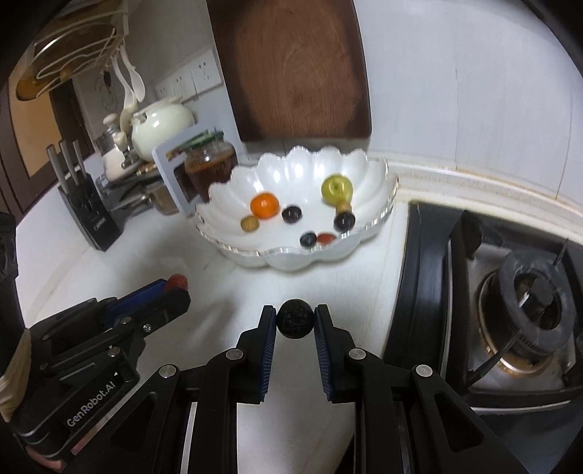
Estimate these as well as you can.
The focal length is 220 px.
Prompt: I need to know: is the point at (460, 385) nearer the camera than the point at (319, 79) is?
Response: Yep.

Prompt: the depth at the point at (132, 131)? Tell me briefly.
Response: The point at (132, 131) is at a depth of 34.8cm.

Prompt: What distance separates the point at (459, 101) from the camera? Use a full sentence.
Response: Judging by eye, the point at (459, 101) is 21.8cm from the camera.

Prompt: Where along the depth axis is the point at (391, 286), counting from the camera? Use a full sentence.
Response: The camera's distance to the point at (391, 286) comes out to 22.7cm.

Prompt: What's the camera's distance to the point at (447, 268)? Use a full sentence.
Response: From where the picture was taken, the point at (447, 268) is about 21.5cm away.

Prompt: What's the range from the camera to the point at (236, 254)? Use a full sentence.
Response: The z-distance from the camera to the point at (236, 254) is 22.1cm.

